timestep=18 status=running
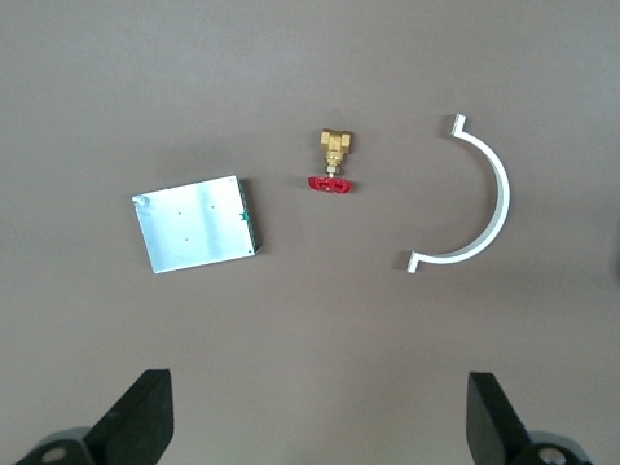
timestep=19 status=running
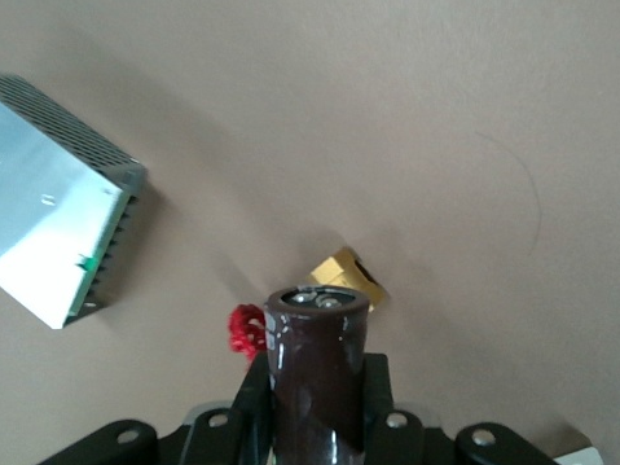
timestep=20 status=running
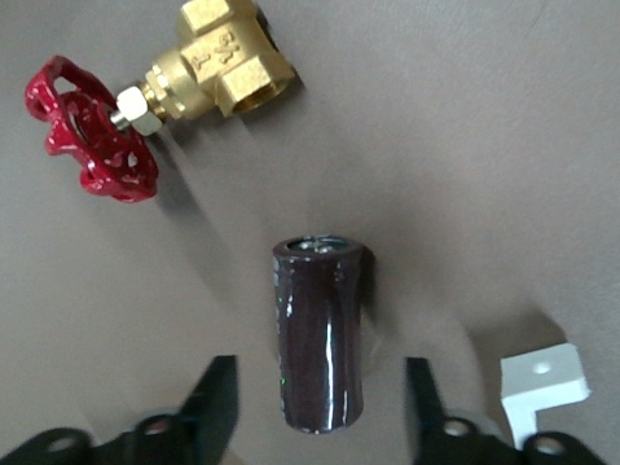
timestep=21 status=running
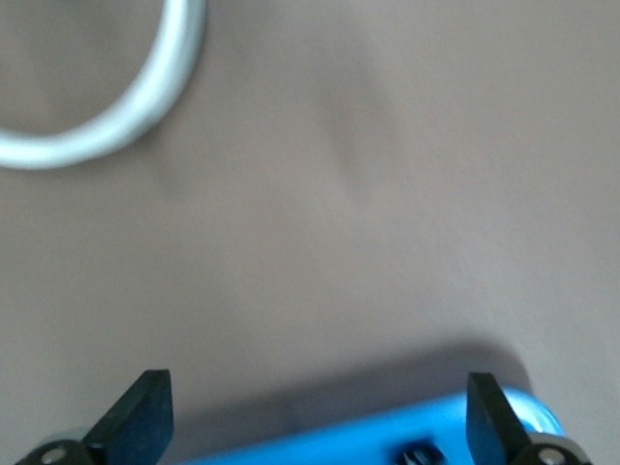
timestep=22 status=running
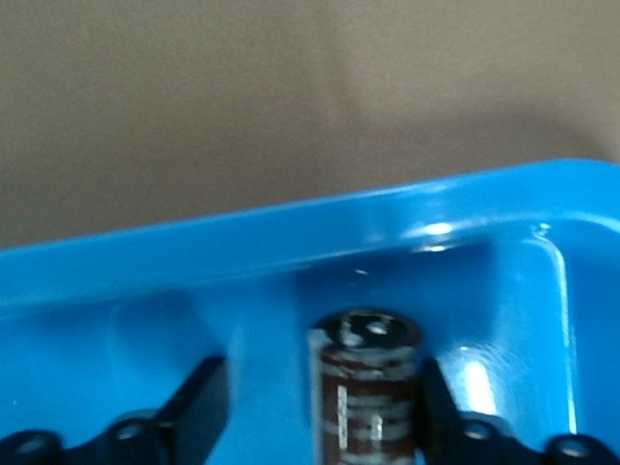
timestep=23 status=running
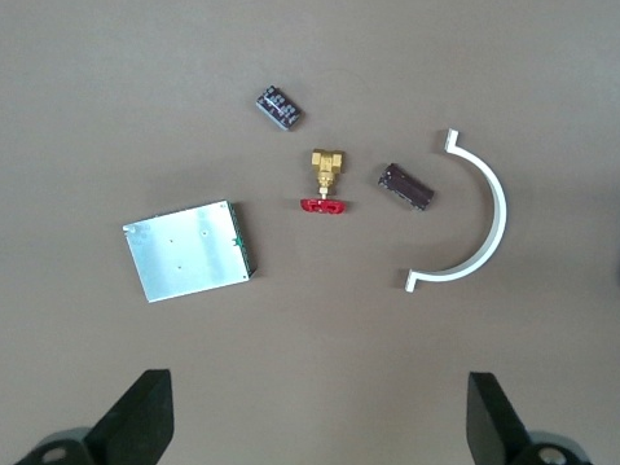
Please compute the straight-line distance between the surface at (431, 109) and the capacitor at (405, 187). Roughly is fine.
About 4 inches.
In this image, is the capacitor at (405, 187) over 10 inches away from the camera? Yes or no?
Yes.
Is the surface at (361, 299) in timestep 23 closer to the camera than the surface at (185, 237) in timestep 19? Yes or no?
No.
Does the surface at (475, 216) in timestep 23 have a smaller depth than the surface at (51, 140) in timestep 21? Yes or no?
No.
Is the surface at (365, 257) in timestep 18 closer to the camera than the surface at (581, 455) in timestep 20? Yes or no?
No.
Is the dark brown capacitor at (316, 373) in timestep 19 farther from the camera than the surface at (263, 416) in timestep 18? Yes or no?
No.
